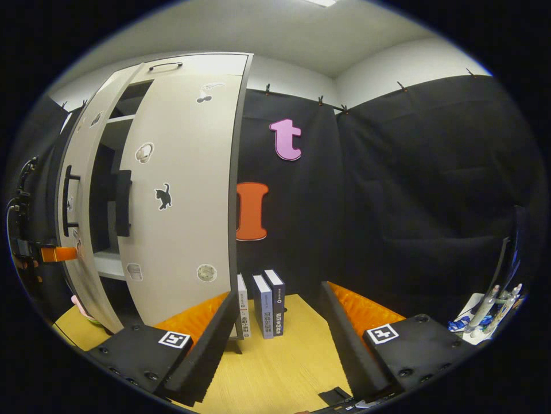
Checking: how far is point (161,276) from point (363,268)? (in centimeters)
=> I get 99.0 cm.
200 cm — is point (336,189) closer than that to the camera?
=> Yes.
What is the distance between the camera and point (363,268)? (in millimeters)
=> It's 913 mm away.
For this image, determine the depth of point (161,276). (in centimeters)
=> It's 31.7 cm away.
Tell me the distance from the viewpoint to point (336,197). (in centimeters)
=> About 103.9 cm.
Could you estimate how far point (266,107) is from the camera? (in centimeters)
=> Estimated at 92.8 cm.
